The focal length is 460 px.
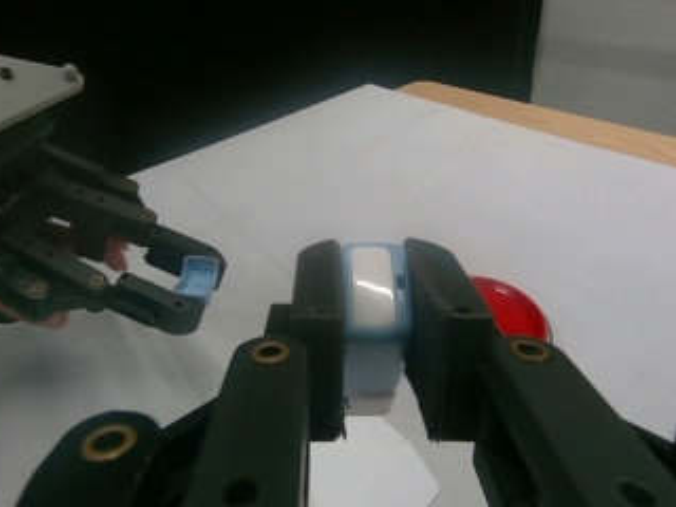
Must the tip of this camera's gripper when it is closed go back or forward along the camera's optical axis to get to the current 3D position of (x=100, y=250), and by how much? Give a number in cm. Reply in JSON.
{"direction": "forward", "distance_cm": 12.9}

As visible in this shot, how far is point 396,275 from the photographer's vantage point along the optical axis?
3.69 inches

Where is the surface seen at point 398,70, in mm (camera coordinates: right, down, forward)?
(130, -395, 992)

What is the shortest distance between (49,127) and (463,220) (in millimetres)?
272

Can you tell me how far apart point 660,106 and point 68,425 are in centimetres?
175.0

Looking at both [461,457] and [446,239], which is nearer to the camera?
[461,457]

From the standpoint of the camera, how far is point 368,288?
0.303ft

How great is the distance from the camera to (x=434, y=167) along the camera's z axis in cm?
42.1

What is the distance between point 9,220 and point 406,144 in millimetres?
359

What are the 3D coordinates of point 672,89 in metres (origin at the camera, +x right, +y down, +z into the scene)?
(1.015, -0.497, 1.397)

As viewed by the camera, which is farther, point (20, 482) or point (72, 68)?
point (20, 482)

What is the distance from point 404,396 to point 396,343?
159mm

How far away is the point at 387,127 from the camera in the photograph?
1.655 feet

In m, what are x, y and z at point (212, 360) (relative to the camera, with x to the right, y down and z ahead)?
(-0.075, 0.064, 0.274)

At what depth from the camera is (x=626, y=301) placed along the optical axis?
0.875 ft

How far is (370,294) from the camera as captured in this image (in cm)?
9.2

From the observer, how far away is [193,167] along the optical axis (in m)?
0.49

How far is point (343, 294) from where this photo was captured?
8.4cm

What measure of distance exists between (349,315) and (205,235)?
1.033 feet

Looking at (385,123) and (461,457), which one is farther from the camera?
(385,123)

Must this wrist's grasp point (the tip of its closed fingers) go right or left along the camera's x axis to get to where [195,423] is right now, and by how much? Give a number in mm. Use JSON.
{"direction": "left", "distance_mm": 28}

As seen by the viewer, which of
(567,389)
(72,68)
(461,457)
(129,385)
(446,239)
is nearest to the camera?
(567,389)

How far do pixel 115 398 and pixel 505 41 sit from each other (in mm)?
1341

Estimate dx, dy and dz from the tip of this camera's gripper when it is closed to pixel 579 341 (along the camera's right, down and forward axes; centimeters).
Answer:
(12.4, 4.1, 13.7)

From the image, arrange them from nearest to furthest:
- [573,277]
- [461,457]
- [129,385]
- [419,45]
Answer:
1. [461,457]
2. [129,385]
3. [573,277]
4. [419,45]

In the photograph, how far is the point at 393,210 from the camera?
37.6 cm

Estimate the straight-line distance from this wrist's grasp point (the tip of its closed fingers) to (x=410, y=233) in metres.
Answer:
0.24
